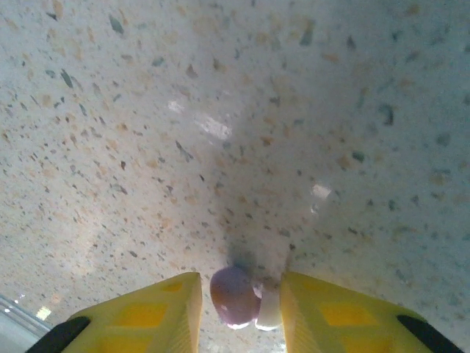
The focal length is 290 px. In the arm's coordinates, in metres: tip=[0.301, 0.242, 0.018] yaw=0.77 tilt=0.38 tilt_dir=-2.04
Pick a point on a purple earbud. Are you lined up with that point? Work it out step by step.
Purple earbud: pixel (233, 295)
Spot straight below the gripper: (240, 286)
Offset right in the picture ≈ -0.001 m
Offset up in the picture ≈ -0.002 m
Picture right, in the arm's axes = (cos(yaw), sin(yaw)) = (cos(0.77), sin(0.77)) = (0.718, 0.696)
Picture up, in the arm's axes = (-sin(yaw), cos(yaw)) = (-0.696, 0.718)
Move = offset right × picture right + offset up × picture up = -0.001 × (0.718, 0.696) + (-0.002) × (-0.696, 0.718) = (0.001, -0.002) m
Target = tip + move = (0.301, 0.242) + (0.001, -0.002) = (0.302, 0.240) m
Distance to move = √(0.001² + (-0.002)²) = 0.002 m
Lined up (within 0.02 m)? 0.002 < 0.02, so yes
